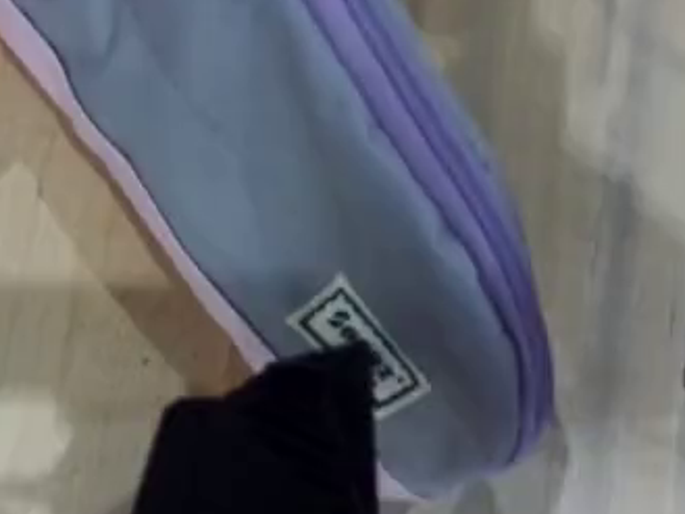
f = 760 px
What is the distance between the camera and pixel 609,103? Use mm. Roughly 332 mm.
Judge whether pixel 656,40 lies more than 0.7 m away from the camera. No.
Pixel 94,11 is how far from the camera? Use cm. Roughly 20.0 cm.
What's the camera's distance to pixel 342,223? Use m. Roughly 0.203 m.
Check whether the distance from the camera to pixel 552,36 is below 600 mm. Yes.
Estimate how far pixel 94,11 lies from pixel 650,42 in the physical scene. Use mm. Roughly 254 mm.
